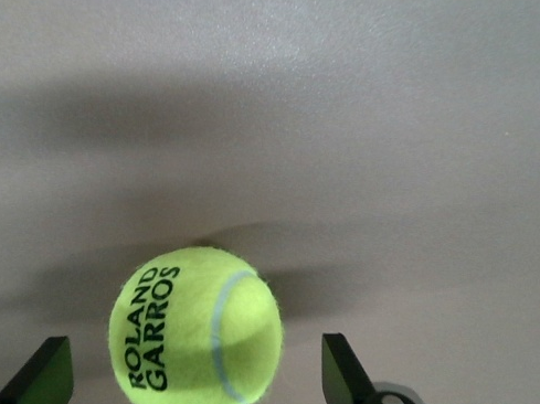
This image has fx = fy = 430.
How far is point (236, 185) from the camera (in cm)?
18.9
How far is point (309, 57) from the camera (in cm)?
17.7
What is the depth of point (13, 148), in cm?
18.1
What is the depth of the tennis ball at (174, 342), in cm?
15.6
